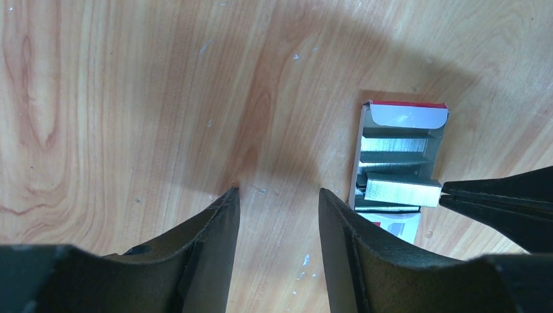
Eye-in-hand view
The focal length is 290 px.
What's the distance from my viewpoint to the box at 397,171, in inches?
5.8
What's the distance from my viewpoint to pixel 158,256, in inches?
2.6
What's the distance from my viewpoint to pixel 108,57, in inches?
4.9
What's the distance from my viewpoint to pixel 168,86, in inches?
5.1
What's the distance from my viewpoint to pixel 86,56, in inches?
4.8
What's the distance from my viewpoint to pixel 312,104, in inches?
5.4
